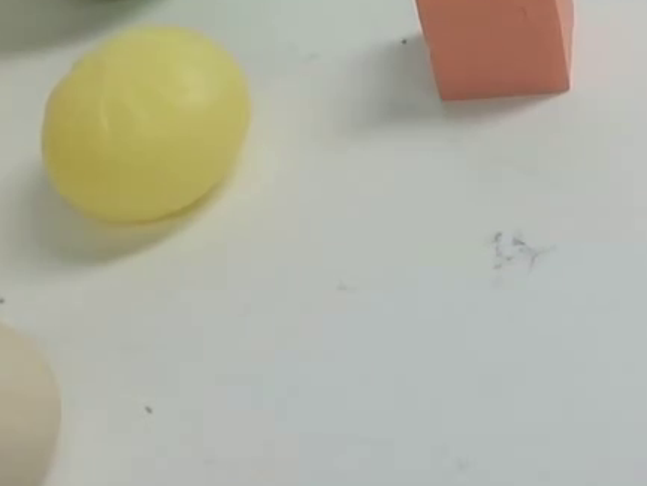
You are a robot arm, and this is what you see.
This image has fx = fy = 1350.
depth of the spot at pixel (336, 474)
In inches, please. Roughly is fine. approximately 11 in
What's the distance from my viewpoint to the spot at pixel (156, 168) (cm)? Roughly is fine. approximately 33 cm
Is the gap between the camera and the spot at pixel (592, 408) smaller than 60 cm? yep
